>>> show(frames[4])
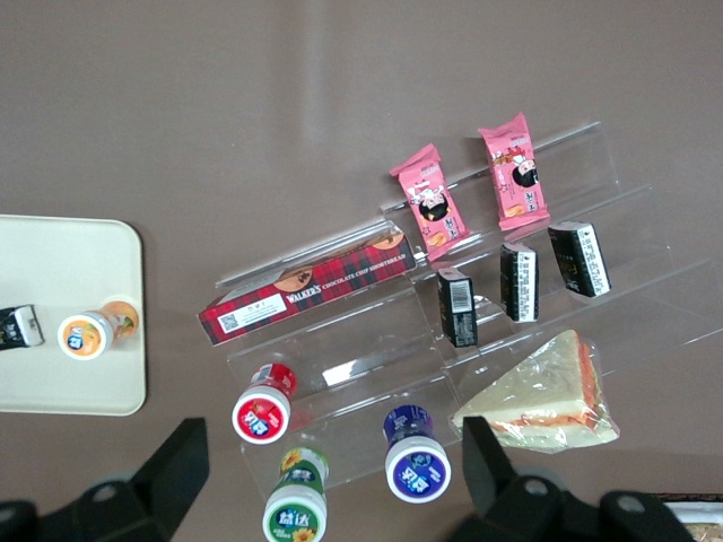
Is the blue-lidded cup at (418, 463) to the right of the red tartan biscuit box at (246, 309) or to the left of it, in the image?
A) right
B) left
A
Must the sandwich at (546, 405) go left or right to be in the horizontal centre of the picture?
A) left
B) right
A
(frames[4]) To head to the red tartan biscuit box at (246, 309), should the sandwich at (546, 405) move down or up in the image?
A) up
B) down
A
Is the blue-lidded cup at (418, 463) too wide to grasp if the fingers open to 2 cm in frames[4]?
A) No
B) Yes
B
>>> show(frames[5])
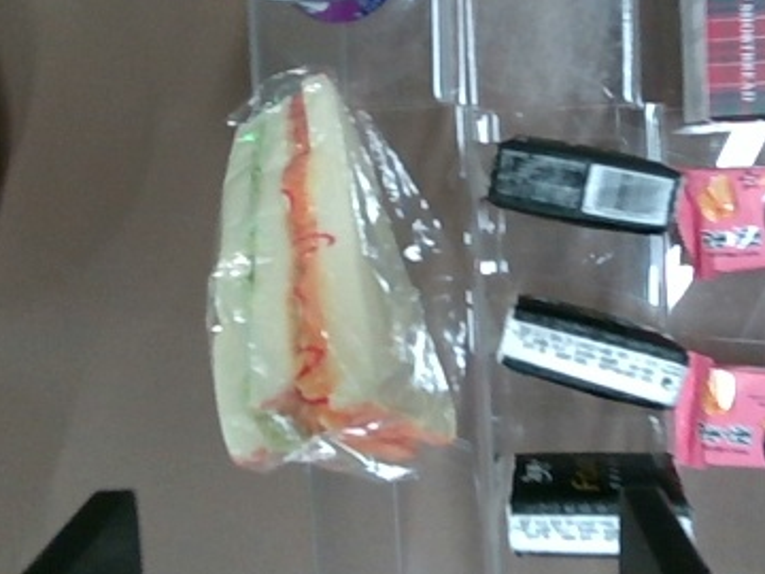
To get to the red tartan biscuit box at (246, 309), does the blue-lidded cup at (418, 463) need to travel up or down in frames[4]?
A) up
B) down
A
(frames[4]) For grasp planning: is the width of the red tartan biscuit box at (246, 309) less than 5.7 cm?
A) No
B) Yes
B
